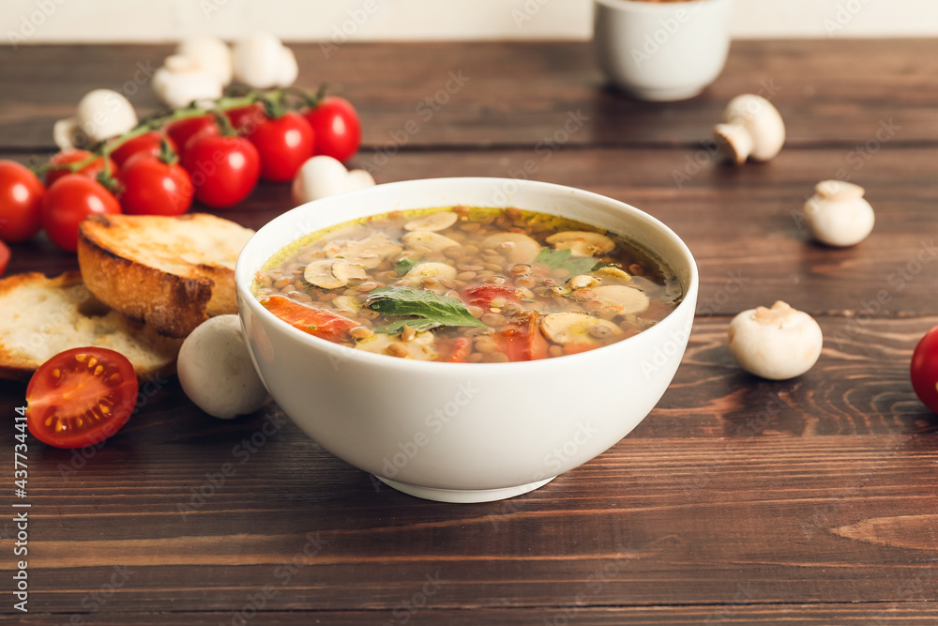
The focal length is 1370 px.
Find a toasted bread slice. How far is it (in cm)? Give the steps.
Position in the image: (162, 267)
Edges: (78, 256), (234, 275)
Size in pixels = sqrt((234 - 78)**2 + (275 - 256)**2) = 157 px
Physical size ~ 6.2 cm
Distance from the camera = focal length * physical size / size in pixels = 1370 * 6.2 / 157 = 54.1 cm
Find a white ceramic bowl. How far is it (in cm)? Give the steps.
Position in the image: (464, 400)
Edges: (254, 362), (678, 362)
Size in pixels = 678 - 254 = 424 px
Physical size ~ 12.8 cm
Distance from the camera = focal length * physical size / size in pixels = 1370 * 12.8 / 424 = 41.4 cm
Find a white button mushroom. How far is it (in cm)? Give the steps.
Position in the image: (219, 370)
Edges: (203, 323), (237, 415)
Size in pixels = sqrt((237 - 203)**2 + (415 - 323)**2) = 98 px
Physical size ~ 3.5 cm
Distance from the camera = focal length * physical size / size in pixels = 1370 * 3.5 / 98 = 48.9 cm
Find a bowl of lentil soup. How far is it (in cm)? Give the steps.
Position in the image: (468, 328)
Edges: (243, 325), (689, 328)
Size in pixels = sqrt((689 - 243)**2 + (328 - 325)**2) = 446 px
Physical size ~ 14.2 cm
Distance from the camera = focal length * physical size / size in pixels = 1370 * 14.2 / 446 = 43.6 cm
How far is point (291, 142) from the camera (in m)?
0.726
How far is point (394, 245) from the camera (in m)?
0.491
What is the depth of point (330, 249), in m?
0.485
